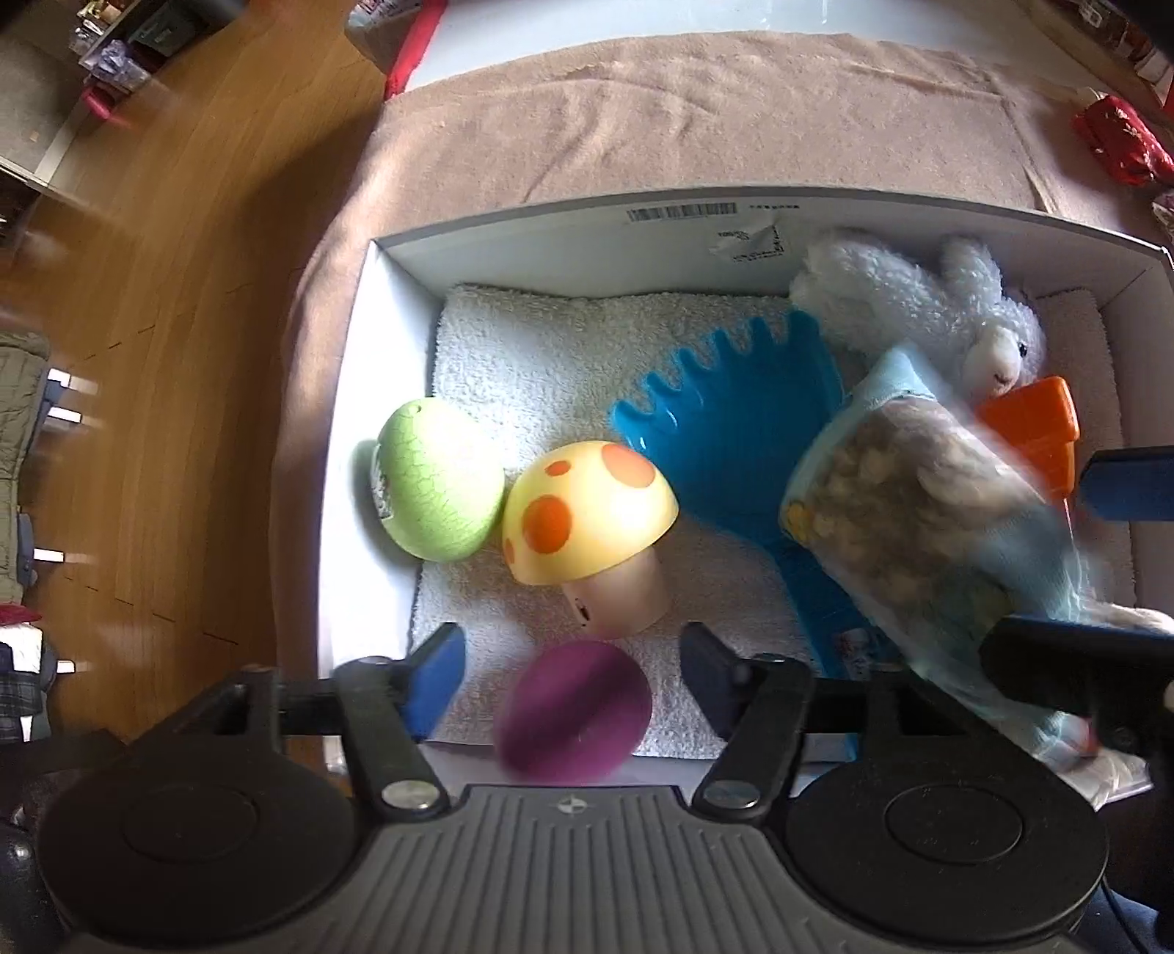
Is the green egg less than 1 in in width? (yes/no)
no

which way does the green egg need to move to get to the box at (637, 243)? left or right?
right

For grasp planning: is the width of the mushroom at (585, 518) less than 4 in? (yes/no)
yes

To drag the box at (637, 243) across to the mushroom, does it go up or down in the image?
down

